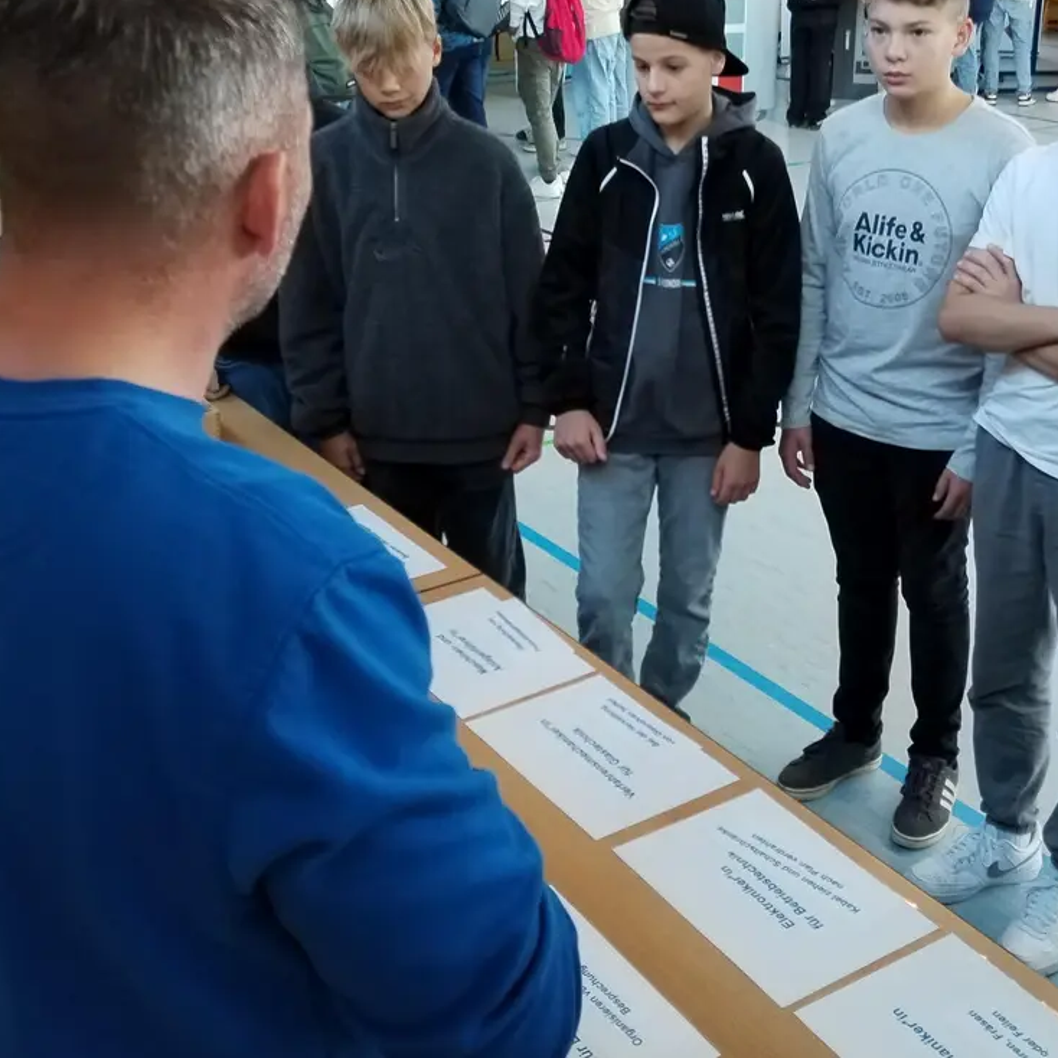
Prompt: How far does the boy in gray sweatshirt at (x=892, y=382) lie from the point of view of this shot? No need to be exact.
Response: Approx. 3.0 m

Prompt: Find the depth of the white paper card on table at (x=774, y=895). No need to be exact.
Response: Approx. 1.8 m

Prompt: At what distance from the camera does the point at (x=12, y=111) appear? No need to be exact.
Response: Approx. 1.3 m

